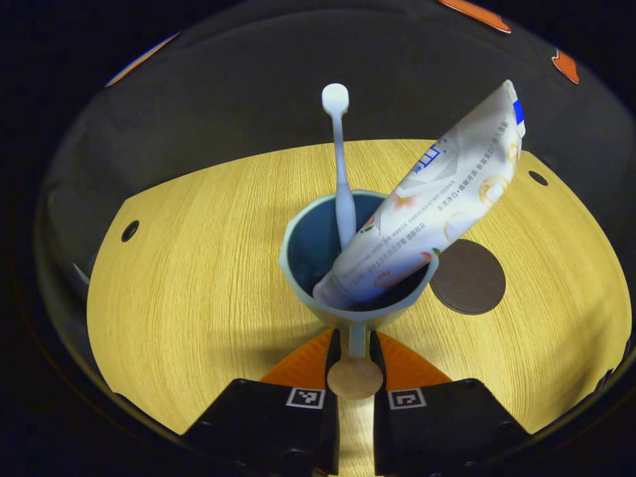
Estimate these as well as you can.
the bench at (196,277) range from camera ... 0.255 m.
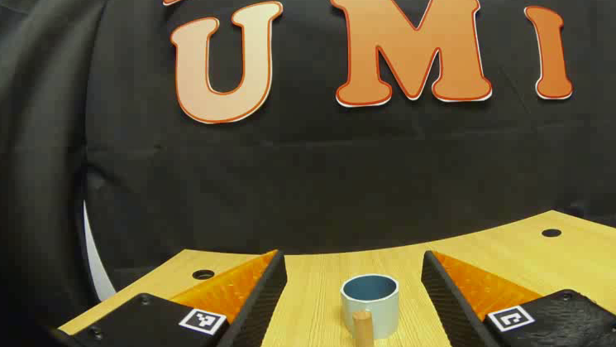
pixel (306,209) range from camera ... 0.670 m.
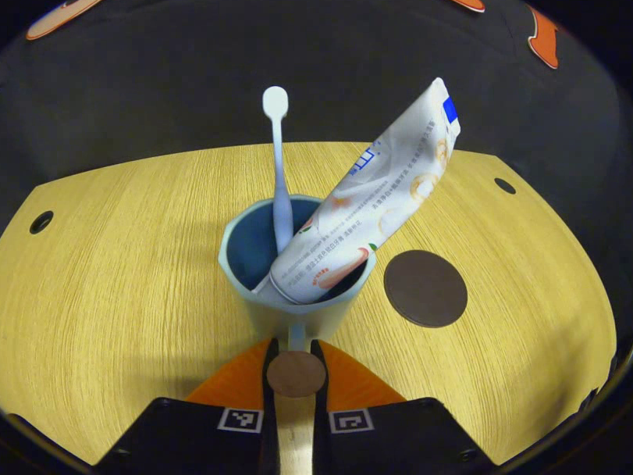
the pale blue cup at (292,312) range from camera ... 0.116 m.
